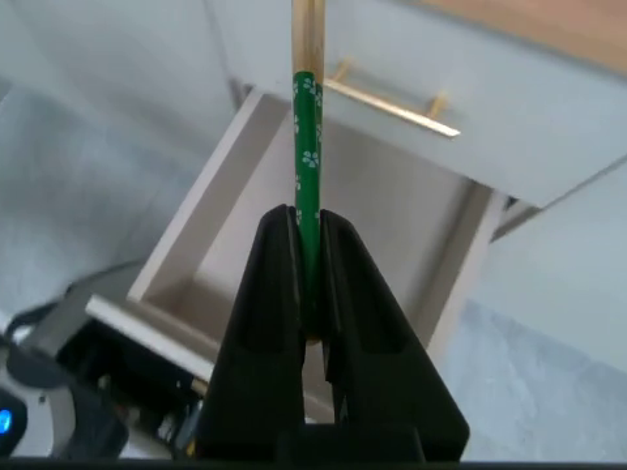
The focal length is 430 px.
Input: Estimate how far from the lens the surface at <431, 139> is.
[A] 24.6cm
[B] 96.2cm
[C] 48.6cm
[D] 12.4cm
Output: [C] 48.6cm
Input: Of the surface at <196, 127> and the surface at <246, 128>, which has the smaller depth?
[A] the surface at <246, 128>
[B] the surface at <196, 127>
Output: [A] the surface at <246, 128>
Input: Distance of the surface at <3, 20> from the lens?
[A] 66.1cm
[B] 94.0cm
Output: [A] 66.1cm
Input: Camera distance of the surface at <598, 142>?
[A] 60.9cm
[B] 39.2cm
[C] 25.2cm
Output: [B] 39.2cm
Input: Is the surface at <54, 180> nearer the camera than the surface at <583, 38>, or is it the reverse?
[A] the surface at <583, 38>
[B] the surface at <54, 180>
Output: [A] the surface at <583, 38>
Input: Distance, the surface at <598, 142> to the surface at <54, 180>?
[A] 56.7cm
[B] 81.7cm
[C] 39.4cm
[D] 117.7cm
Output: [D] 117.7cm
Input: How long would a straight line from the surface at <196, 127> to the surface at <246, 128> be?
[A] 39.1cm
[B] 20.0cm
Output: [B] 20.0cm
